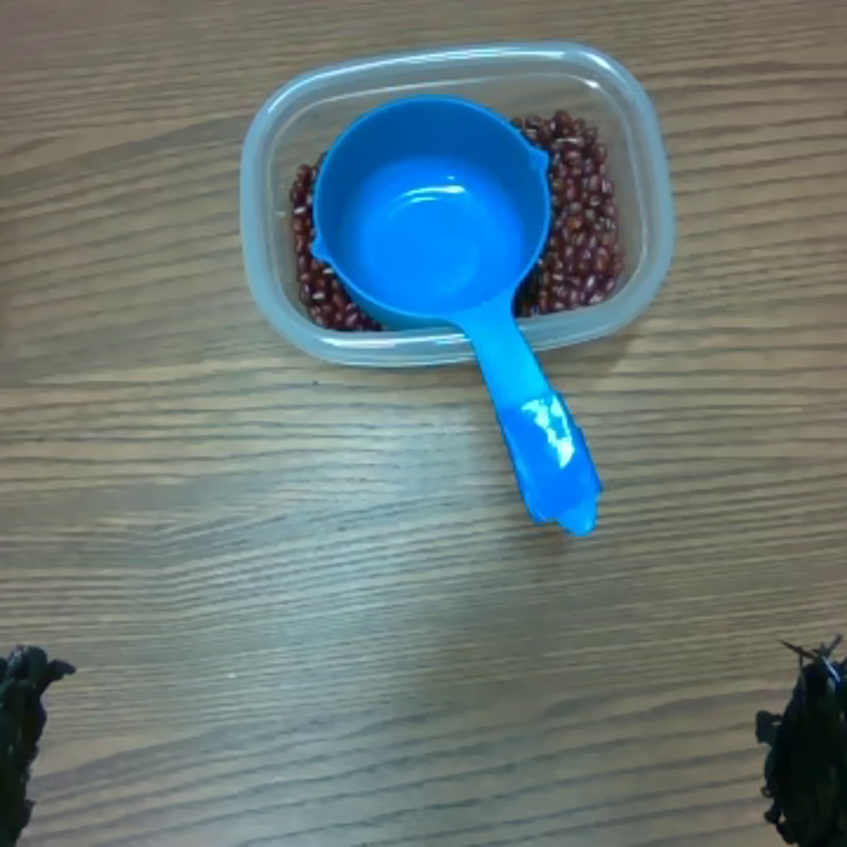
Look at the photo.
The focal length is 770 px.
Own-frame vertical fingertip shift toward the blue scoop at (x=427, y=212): up
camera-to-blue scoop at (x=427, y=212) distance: 0.327 m
